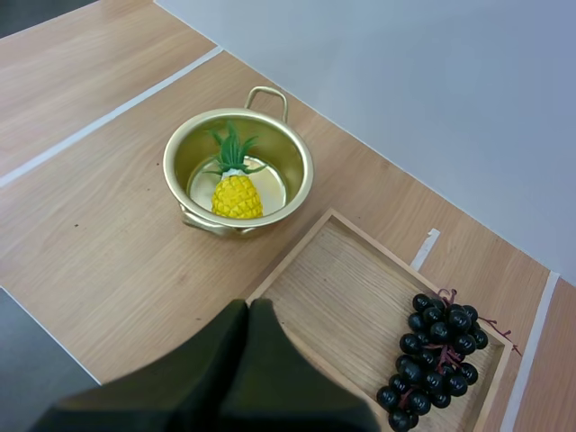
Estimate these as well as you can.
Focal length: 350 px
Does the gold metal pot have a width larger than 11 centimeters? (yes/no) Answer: yes
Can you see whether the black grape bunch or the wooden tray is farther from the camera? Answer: Out of the black grape bunch and the wooden tray, the one further from the camera is the wooden tray.
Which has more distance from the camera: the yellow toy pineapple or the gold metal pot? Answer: Of the pair the gold metal pot and the yellow toy pineapple, the one farther out is the gold metal pot.
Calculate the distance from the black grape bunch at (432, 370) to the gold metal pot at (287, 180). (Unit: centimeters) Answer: The black grape bunch at (432, 370) and the gold metal pot at (287, 180) are 27.0 centimeters apart.
